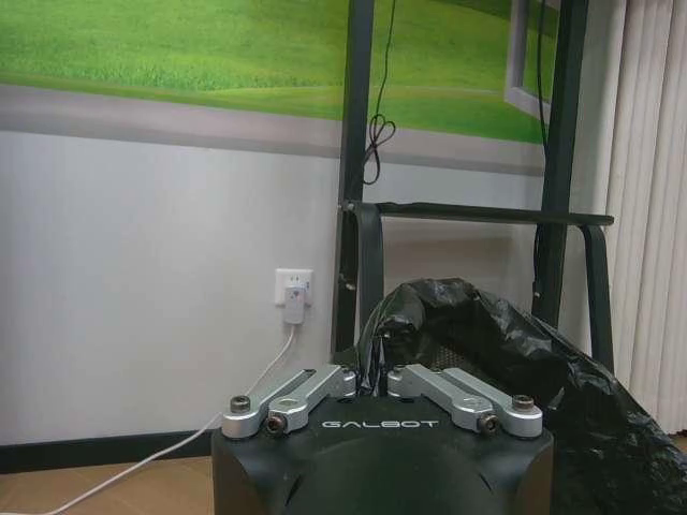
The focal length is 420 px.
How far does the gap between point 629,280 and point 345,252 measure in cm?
73.2

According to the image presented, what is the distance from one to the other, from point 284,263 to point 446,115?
526mm

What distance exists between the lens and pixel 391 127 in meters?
0.988

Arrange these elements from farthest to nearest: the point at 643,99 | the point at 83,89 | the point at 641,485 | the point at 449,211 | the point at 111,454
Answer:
1. the point at 643,99
2. the point at 111,454
3. the point at 83,89
4. the point at 449,211
5. the point at 641,485

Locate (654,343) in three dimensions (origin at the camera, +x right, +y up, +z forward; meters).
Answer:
(0.795, -0.205, 1.077)

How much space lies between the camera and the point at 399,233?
1.022 meters

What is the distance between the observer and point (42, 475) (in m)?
0.855

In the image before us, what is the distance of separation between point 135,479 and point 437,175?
0.943 meters

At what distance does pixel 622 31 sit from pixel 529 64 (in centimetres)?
19.9

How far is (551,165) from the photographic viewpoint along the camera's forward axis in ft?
3.274

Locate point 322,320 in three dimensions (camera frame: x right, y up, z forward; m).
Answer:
(-0.052, -0.133, 0.997)

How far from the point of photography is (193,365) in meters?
0.933

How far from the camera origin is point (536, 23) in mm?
1054

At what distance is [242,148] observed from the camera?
906 mm

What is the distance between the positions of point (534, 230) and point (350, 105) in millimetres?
618

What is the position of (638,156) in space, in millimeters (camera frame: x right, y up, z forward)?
(704, 259, 1005)

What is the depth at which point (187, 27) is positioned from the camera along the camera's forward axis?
85.0 centimetres

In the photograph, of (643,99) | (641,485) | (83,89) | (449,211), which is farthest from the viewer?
(643,99)

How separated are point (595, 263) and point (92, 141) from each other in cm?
105.4

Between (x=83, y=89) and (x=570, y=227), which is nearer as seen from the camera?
(x=83, y=89)

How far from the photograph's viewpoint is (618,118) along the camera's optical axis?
991 mm

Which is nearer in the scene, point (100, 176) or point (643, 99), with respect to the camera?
point (100, 176)

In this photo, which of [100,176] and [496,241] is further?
[496,241]
